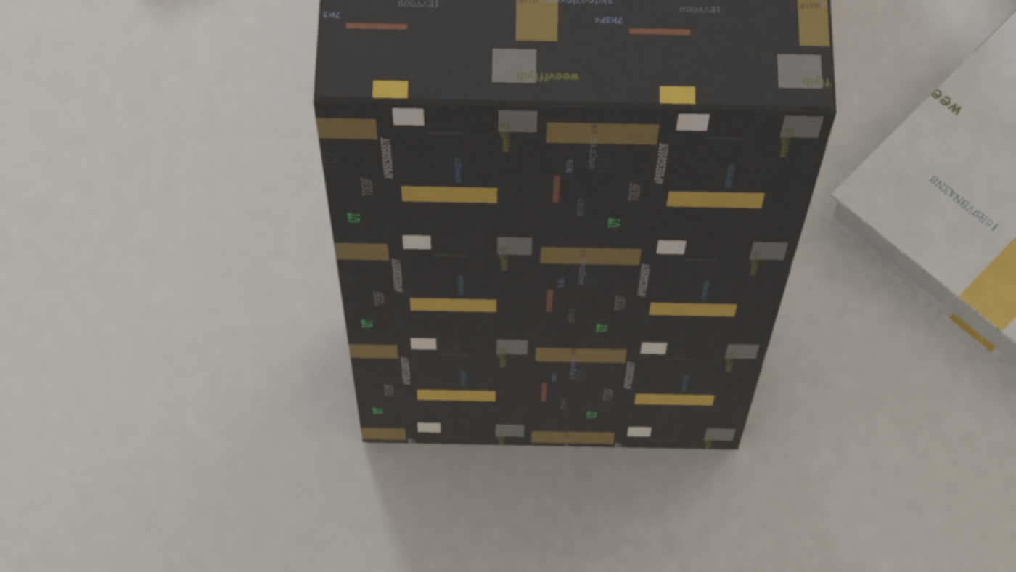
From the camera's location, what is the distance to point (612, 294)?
46.7 cm

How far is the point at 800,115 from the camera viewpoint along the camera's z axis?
396 millimetres

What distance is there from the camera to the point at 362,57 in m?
0.397

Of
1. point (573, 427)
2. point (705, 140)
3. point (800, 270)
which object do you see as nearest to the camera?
point (705, 140)

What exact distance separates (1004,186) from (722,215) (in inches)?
6.29

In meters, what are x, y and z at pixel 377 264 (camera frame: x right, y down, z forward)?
(-0.027, -0.004, 0.455)

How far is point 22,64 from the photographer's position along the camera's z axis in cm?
59.6

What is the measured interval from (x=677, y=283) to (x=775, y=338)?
108 mm

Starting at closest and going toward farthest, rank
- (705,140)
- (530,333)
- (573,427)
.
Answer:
1. (705,140)
2. (530,333)
3. (573,427)

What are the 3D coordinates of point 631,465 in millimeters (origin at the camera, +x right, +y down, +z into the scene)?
(31, 45, 548)

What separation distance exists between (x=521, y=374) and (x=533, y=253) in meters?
0.064

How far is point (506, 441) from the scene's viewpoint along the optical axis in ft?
1.795

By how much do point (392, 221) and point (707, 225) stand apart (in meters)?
0.063

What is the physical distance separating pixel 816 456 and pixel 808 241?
0.197ft

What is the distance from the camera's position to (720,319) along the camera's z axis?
0.478m

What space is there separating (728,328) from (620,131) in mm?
92

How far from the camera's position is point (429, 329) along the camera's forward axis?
485 mm

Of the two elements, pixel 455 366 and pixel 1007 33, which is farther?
pixel 1007 33

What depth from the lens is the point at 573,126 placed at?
401 millimetres

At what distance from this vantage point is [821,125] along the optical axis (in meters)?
0.399

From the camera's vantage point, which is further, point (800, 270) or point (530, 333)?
point (800, 270)

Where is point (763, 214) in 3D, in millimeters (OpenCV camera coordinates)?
(50, -14, 431)
